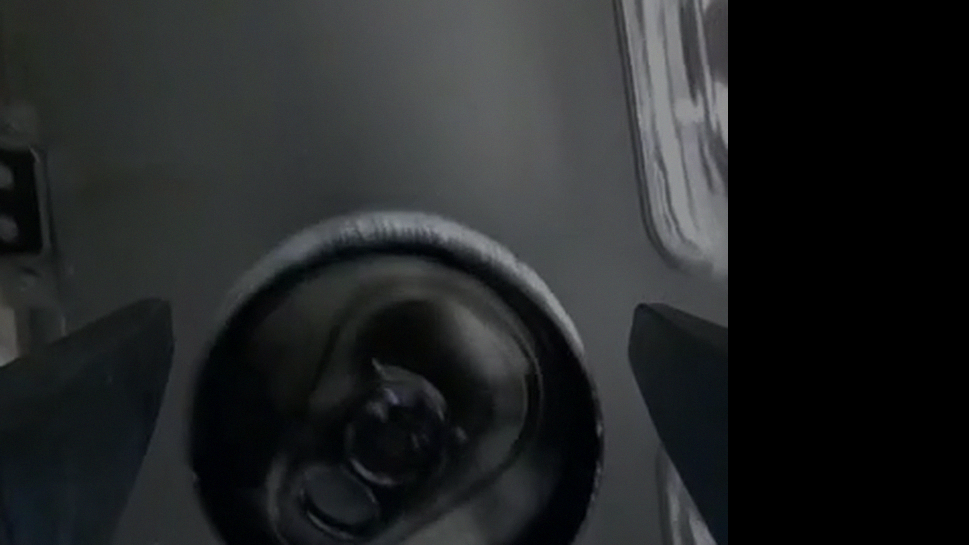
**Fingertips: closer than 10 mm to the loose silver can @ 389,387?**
No

